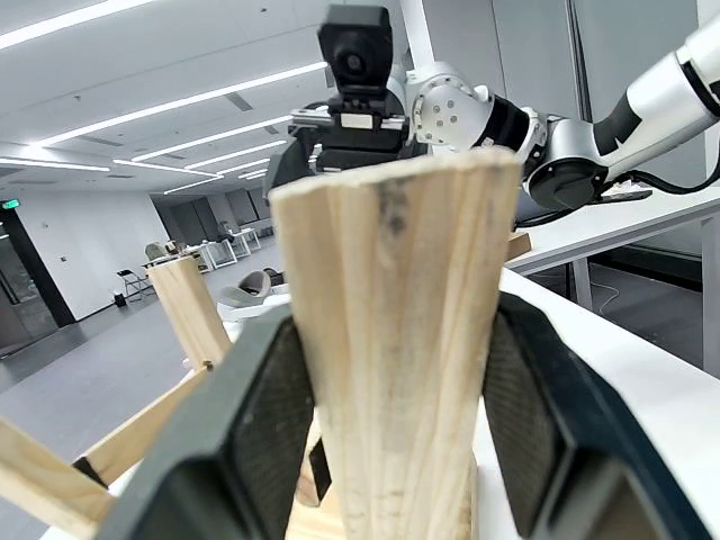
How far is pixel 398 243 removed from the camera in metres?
0.06

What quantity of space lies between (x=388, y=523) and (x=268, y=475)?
0.186ft

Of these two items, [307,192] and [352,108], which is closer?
[307,192]

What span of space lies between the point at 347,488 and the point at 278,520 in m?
0.03

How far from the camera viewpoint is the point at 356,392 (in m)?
0.08

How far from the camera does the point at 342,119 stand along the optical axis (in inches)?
8.86

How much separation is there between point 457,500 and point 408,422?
34mm

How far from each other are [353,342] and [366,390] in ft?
0.05

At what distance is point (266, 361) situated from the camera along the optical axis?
0.210 feet

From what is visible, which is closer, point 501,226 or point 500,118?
point 501,226

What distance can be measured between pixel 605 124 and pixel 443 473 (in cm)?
39.3

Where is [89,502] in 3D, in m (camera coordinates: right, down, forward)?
(-0.154, 0.113, 0.178)

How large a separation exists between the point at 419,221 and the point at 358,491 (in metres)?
0.08

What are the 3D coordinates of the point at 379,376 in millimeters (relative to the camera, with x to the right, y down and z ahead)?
(0, 20, 77)

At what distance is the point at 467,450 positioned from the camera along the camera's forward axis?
9.0 centimetres

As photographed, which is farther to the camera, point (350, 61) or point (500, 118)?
point (500, 118)

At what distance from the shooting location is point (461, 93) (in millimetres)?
299

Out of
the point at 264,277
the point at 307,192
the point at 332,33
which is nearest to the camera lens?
the point at 307,192

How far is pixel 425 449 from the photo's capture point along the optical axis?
88mm

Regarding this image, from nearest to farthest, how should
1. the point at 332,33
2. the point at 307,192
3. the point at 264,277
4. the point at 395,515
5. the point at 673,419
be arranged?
the point at 307,192 → the point at 395,515 → the point at 332,33 → the point at 673,419 → the point at 264,277

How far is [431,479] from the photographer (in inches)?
3.67

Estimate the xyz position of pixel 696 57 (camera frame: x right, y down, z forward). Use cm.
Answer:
(26.0, -19.0, 27.0)

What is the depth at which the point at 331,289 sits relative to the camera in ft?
0.22
